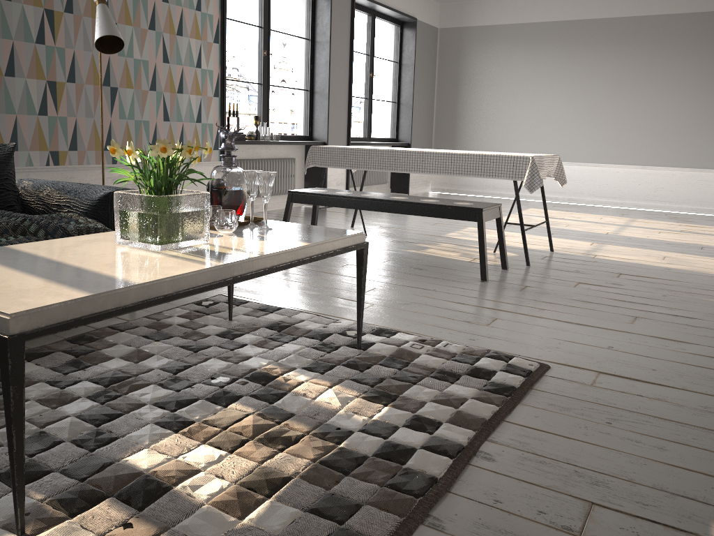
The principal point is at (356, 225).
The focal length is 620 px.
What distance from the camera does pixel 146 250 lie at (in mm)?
1934

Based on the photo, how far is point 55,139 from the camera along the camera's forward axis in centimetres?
444

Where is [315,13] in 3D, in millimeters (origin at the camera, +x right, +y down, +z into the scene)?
(-490, -2504, 7285)

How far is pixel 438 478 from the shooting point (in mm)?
1596

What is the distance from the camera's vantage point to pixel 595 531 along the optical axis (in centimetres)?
143

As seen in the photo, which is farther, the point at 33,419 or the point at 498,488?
the point at 33,419

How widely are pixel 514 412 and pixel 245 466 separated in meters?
0.91

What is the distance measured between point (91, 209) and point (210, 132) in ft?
9.55

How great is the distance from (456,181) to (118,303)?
888 cm

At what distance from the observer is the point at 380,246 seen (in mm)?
4998

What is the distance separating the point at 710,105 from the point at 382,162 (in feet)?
18.4

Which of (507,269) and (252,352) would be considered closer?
(252,352)

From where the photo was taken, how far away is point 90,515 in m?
1.40

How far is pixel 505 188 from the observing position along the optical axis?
962cm

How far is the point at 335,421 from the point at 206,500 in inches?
20.2

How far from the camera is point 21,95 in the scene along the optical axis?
419cm

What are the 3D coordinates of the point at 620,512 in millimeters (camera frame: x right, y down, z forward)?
(642, 699, 1505)

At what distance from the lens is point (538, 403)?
83.3 inches

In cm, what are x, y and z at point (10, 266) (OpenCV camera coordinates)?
(-93, 11, 165)

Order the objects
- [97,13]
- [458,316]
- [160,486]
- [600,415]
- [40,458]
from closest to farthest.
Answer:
[160,486] → [40,458] → [600,415] → [458,316] → [97,13]

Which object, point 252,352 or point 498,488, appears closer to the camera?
point 498,488

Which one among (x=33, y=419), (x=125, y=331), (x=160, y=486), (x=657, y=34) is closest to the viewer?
(x=160, y=486)

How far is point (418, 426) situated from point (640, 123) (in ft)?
26.0
